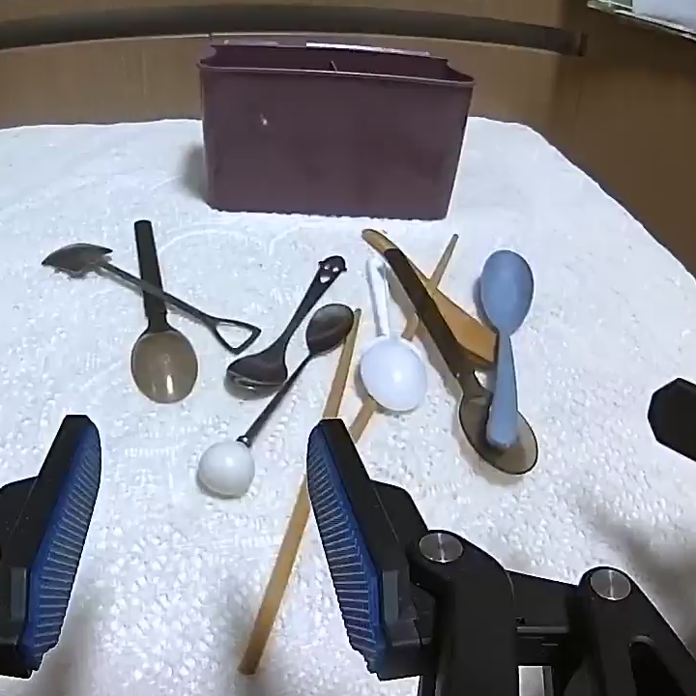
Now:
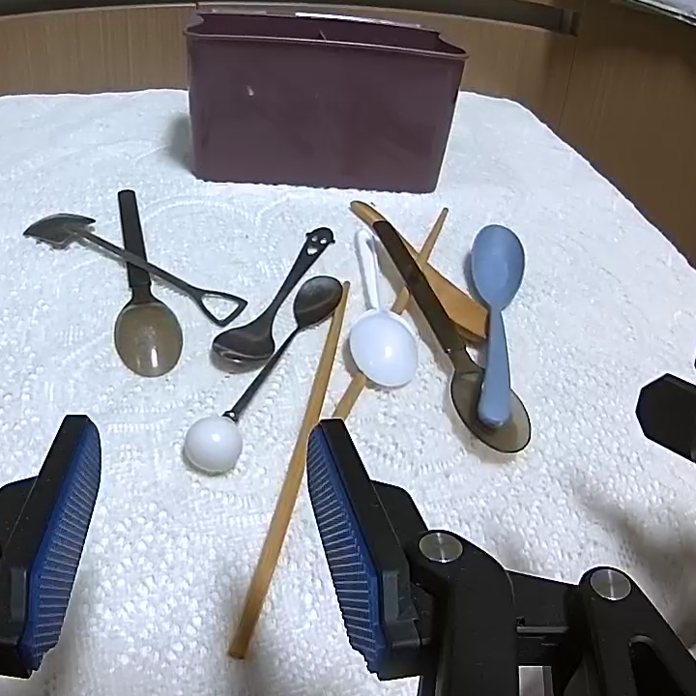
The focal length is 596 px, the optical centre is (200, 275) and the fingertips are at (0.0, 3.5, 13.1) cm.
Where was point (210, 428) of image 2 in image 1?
[224, 453]
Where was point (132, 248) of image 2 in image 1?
[148, 277]
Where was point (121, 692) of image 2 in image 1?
out of view
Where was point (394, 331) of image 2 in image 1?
[404, 356]
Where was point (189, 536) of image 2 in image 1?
[202, 556]
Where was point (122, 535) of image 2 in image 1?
[137, 555]
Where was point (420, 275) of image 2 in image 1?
[430, 301]
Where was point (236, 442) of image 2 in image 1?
[249, 466]
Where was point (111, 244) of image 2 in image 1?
[128, 273]
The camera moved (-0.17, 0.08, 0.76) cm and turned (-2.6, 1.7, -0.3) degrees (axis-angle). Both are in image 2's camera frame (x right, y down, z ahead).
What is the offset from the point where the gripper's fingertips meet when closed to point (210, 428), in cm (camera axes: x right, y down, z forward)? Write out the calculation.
In image 1: (224, 453)
Lens distortion: small
Without the rotation = (224, 453) rotated by (2.6, -1.7, 0.3) degrees = (205, 424)
Parallax in x = 205 - 210 = -5 px, too small to triangulate
Estimated depth ≈ 22.0 cm
Right of the camera ≈ 0.4 cm
Down from the camera ≈ 5.8 cm
Offset = (right, down, depth) - fingertips = (0.4, 5.8, 22.0) - (0.0, 3.5, 13.1) = (0.4, 2.3, 8.9) cm
Between the fingers? no
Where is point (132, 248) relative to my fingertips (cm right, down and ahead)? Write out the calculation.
In image 1: (148, 277)
Lens distortion: small
Without the rotation = (148, 277) rotated by (2.6, -1.7, 0.3) degrees = (130, 250)
Parallax in x = 130 - 132 = -2 px, too small to triangulate
Estimated depth ≈ 34.0 cm
Right of the camera = (x - centre x) * depth / focal length = (132 - 200) * 34.0 / 596 = -3.9 cm
Down from the camera = (y - centre y) * depth / focal length = (248 - 275) * 34.0 / 596 = -1.5 cm
Offset = (right, down, depth) - fingertips = (-3.9, -1.5, 34.0) - (0.0, 3.5, 13.1) = (-3.9, -5.0, 20.9) cm
Between the fingers? no
